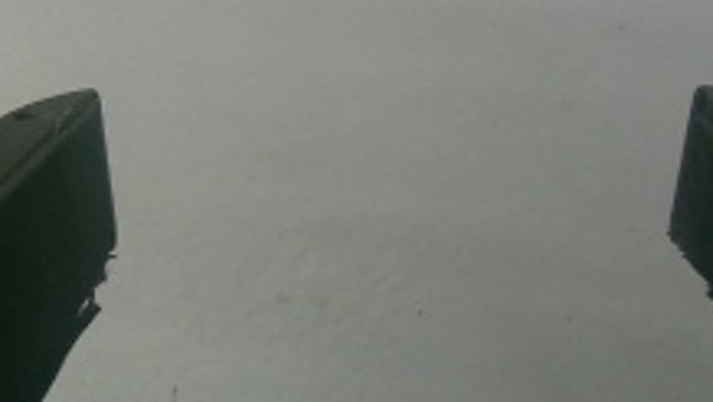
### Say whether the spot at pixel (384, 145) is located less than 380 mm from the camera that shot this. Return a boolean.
True

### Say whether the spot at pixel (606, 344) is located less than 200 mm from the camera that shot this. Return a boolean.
True

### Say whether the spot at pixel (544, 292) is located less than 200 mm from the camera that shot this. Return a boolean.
True

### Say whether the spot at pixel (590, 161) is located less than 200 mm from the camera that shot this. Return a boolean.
True

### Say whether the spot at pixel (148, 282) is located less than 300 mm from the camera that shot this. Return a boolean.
True

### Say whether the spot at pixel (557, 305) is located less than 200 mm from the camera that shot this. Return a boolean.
True

